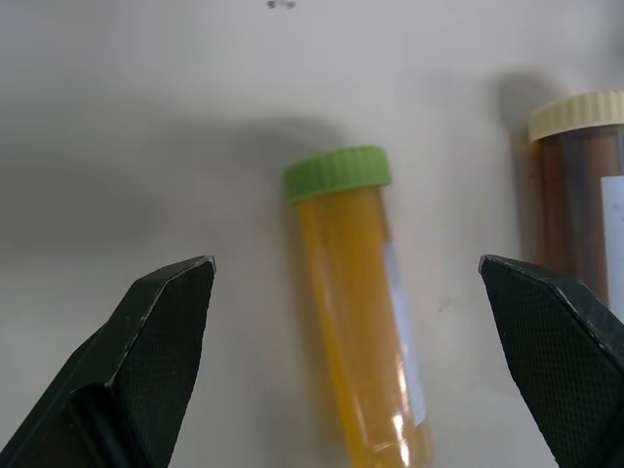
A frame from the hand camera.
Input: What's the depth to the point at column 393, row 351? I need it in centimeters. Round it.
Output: Looks like 12 centimeters.
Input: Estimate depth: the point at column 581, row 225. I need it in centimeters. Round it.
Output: That's 13 centimeters.
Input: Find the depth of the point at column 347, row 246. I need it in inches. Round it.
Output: 5 inches or so.
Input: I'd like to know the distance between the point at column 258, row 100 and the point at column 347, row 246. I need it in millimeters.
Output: About 62 millimeters.
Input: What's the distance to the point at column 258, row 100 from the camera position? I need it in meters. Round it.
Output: About 0.14 meters from the camera.
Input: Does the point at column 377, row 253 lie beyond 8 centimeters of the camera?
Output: yes
